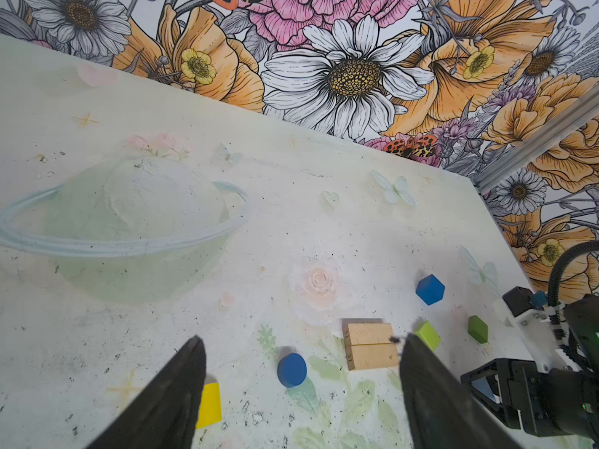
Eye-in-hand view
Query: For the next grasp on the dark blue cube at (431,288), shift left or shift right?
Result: right
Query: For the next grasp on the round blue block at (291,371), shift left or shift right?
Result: left
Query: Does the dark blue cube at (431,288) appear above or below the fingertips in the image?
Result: above
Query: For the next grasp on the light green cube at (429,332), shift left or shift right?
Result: right
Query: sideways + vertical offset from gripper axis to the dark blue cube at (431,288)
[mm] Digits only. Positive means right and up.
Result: (213, -254)
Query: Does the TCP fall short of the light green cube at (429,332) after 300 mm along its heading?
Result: no
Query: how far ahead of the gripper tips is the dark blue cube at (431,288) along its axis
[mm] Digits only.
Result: 287
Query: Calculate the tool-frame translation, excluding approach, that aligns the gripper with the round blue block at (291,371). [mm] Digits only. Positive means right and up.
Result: (-12, -216)
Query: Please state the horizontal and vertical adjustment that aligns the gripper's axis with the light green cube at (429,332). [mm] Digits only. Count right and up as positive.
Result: (191, -281)
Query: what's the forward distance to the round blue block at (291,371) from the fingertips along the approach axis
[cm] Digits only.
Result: 13.5
